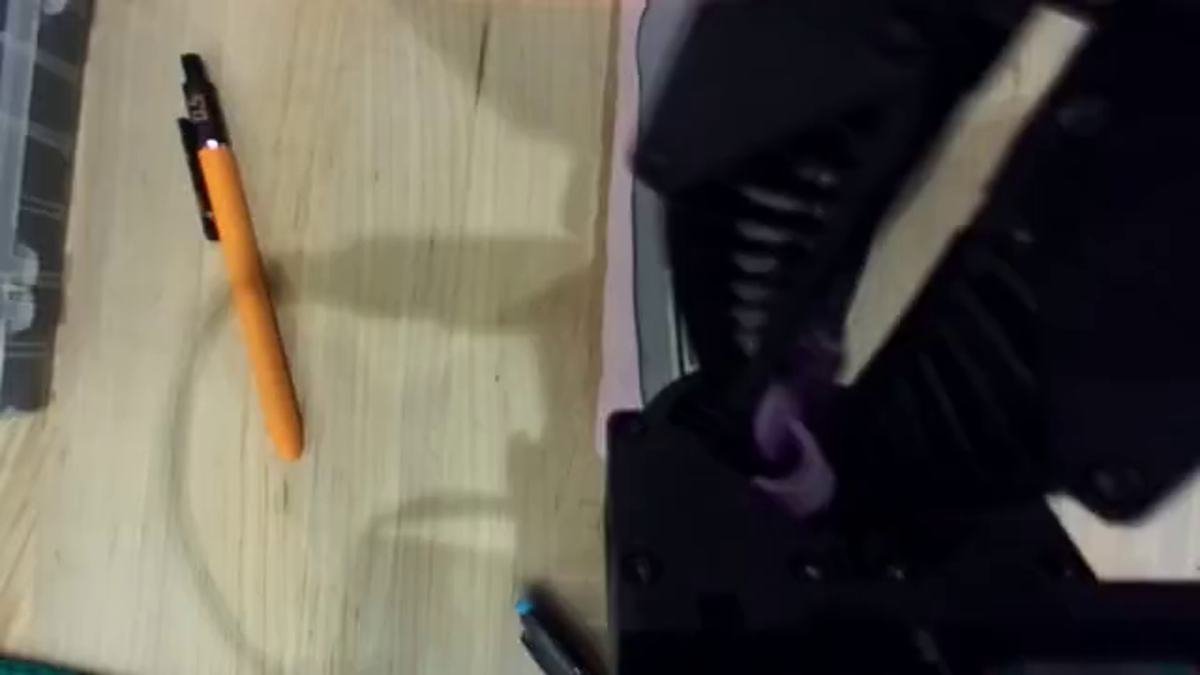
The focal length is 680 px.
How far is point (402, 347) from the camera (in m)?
0.252
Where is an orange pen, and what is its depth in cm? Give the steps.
Pixel: (244, 282)
Opposite edges: (183, 55), (289, 459)
Size in the image = √((289 − 183)² + (459 − 55)²) = 418 px
Actual size ≈ 14.6 cm
Depth = focal length × actual size ÷ size in the image = 680 × 14.6 ÷ 418 = 23.8 cm
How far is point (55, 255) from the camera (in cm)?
23.7
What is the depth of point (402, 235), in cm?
25.2
